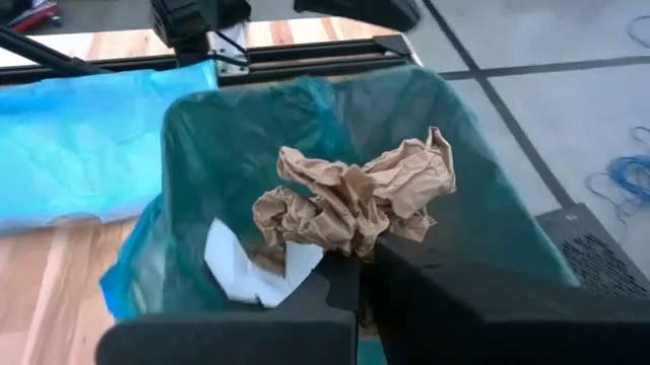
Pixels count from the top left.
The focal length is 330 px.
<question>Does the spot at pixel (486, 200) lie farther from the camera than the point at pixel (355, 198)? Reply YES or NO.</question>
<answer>YES</answer>
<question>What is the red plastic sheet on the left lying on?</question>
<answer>The plastic sheet on the left is blue, not red, and it lies on a wooden surface.</answer>
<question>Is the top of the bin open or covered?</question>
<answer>Open</answer>
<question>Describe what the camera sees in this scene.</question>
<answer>A dark gripper is reaching over a bin fitted with a teal plastic liner, with crumpled brown paper and a white scrap at the bin. A blue plastic sheet lies on a wooden surface to the left. On the right is a grey floor with dark lines and some tangled blue cord.</answer>
